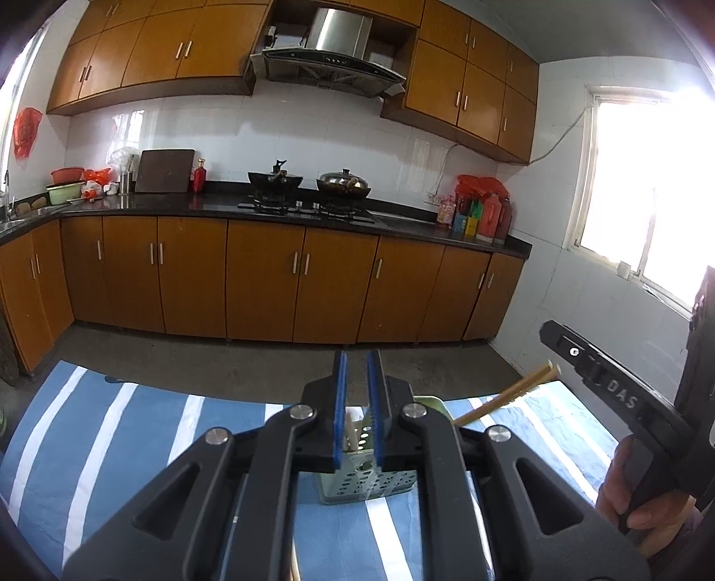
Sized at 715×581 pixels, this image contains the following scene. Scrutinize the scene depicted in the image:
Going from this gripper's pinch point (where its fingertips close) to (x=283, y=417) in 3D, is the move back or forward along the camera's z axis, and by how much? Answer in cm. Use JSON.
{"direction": "back", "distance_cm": 6.1}

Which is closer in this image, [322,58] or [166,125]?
[322,58]

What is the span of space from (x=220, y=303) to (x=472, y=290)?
1.538m

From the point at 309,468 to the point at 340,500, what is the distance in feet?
0.985

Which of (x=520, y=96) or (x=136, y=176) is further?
(x=520, y=96)

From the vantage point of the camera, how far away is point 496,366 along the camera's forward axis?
1771 mm

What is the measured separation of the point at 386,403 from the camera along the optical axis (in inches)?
3.09

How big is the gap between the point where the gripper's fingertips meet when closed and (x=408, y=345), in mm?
1786

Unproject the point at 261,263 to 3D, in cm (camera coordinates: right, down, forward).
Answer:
(-47.1, -13.8, 129.5)

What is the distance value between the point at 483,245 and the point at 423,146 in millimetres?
863

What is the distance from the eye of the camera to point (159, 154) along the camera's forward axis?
1.290 m

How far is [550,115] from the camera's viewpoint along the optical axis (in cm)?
136.2

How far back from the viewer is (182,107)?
1249 millimetres

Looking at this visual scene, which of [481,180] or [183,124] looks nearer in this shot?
[183,124]

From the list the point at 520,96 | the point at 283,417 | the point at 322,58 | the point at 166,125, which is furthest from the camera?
the point at 520,96

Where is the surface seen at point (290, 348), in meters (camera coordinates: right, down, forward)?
(-0.390, 0.336, 1.569)

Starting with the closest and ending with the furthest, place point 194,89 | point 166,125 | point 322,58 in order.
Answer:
point 322,58 → point 194,89 → point 166,125

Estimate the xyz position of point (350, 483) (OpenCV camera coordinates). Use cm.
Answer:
(-0.7, 21.1, 24.9)

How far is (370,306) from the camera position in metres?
1.569

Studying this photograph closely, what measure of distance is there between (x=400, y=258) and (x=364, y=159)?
0.801 m

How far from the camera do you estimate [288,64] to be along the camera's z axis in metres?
1.082

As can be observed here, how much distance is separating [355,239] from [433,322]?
2.572ft

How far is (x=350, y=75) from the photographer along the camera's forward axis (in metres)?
1.204

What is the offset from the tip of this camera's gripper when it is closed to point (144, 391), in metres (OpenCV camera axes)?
(-0.353, 0.130, 0.202)

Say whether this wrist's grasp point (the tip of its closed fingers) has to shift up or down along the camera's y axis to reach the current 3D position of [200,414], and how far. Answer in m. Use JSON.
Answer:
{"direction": "down", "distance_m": 0.154}

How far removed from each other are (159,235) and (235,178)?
2.302 feet

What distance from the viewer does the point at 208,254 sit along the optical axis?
1195 millimetres
